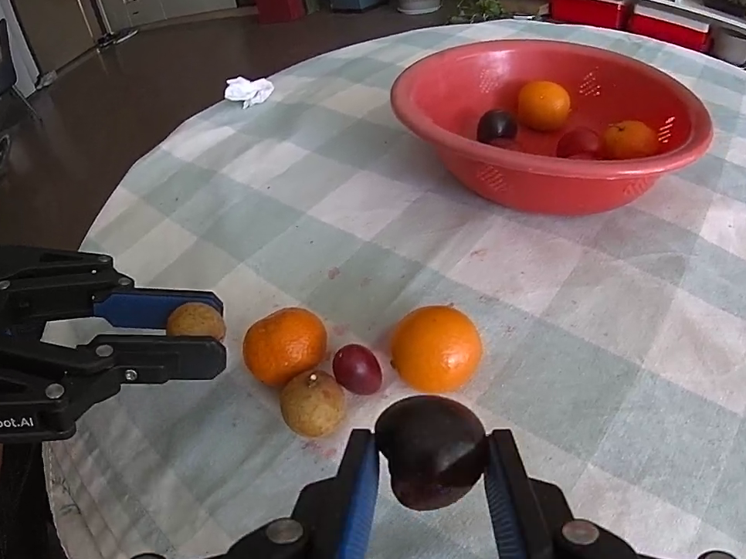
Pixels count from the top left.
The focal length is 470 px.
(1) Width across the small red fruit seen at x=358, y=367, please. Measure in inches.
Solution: 0.7
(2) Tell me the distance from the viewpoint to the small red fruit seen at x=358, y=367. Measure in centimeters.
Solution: 18.9
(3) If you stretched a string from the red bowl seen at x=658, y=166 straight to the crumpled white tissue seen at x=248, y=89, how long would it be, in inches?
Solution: 14.9
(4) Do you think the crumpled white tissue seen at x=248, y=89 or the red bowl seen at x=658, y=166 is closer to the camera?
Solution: red bowl
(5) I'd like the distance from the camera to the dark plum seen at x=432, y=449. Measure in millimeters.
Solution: 110
